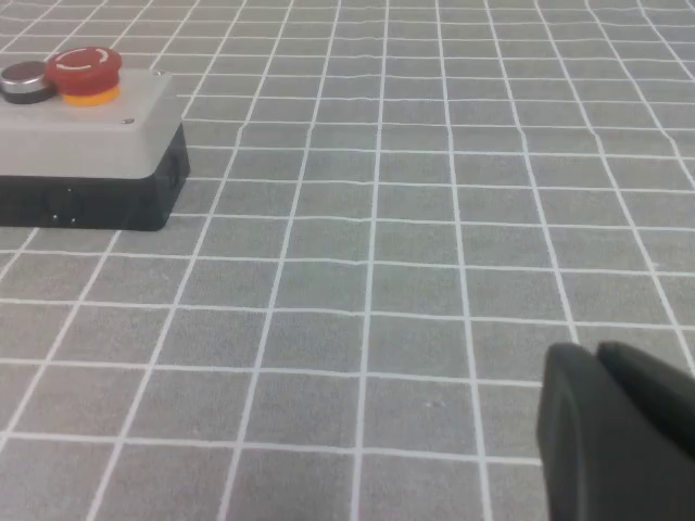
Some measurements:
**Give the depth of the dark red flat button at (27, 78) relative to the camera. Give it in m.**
roughly 0.341 m

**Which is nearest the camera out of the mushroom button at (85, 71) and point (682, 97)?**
the mushroom button at (85, 71)

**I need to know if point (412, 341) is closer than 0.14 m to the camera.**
no

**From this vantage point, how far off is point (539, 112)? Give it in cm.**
roughly 46.6 cm

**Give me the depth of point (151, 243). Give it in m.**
roughly 0.366 m

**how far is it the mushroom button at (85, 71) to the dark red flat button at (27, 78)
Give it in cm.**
roughly 3.1 cm

